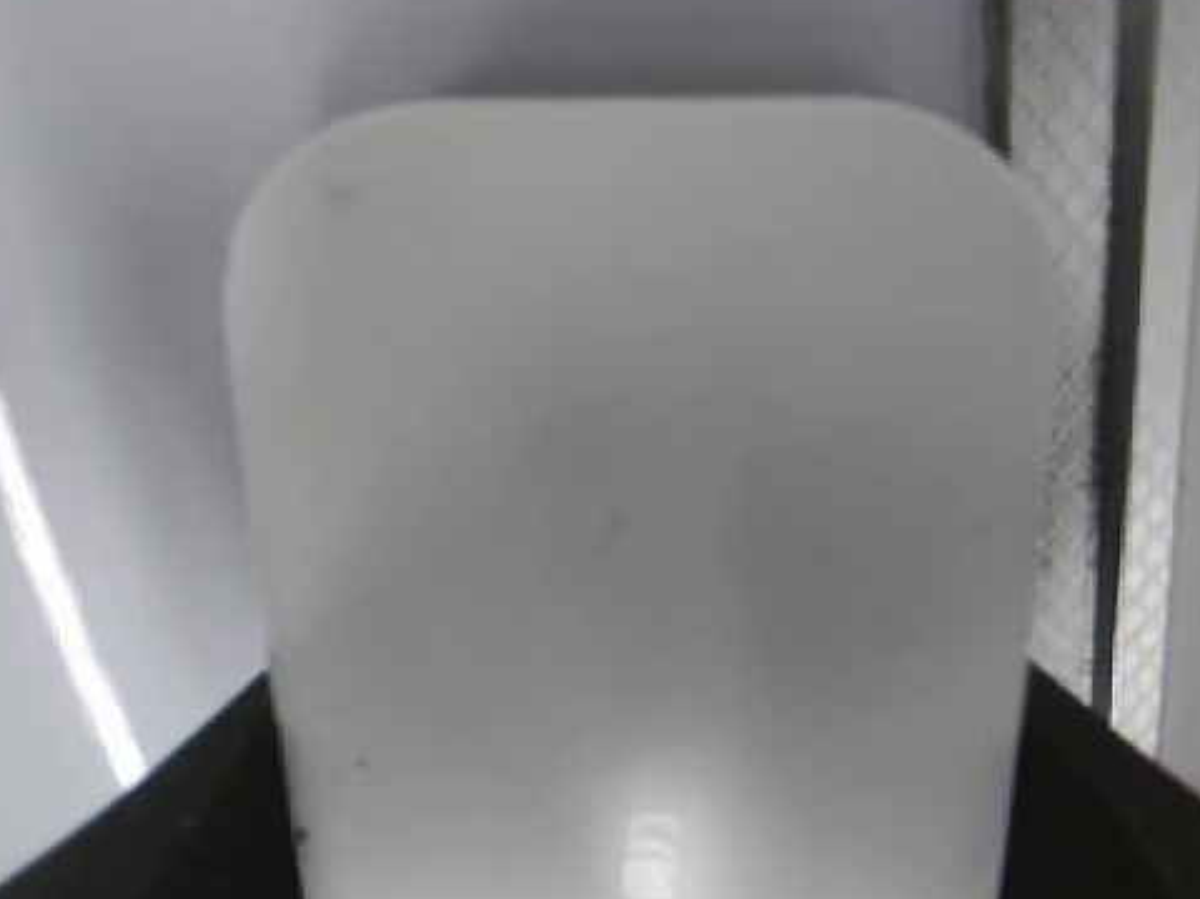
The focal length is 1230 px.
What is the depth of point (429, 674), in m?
0.099
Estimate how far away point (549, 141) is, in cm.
8.7
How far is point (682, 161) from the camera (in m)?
0.087
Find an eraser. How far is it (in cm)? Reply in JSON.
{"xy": [652, 424], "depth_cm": 9.2}
